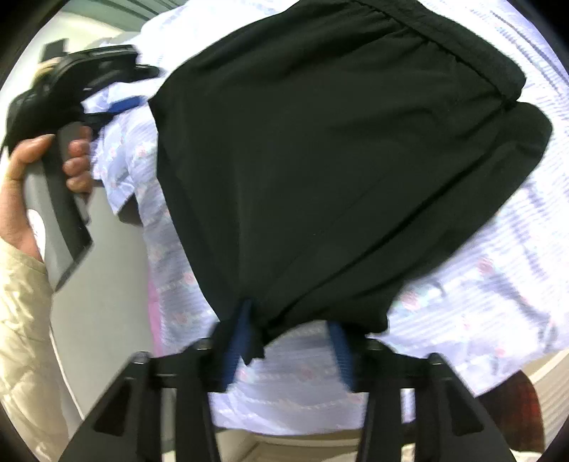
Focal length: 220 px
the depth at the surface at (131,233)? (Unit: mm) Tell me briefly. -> The depth is 406 mm.
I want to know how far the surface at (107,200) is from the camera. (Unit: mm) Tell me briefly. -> Estimated at 372 mm.
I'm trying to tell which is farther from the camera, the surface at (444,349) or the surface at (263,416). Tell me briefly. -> The surface at (263,416) is further.
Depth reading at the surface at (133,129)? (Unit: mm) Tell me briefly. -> I'd say 246 mm.
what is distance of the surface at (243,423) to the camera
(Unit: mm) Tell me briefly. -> About 268 mm from the camera.
